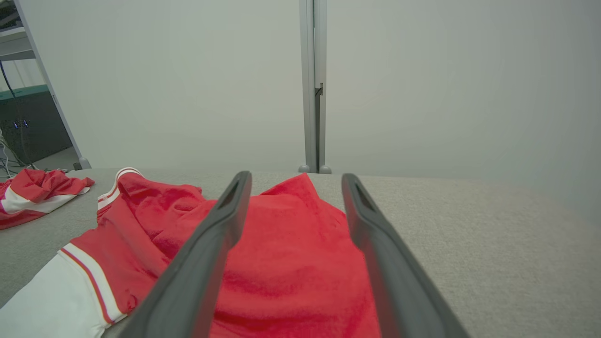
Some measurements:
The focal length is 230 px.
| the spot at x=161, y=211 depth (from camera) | 282 mm |
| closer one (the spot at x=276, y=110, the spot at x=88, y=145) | the spot at x=276, y=110 |
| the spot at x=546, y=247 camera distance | 249 mm |
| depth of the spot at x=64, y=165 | 1437 mm |
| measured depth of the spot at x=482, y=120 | 591 mm |
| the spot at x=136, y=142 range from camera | 854 mm |
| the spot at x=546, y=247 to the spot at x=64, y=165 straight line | 2171 mm |
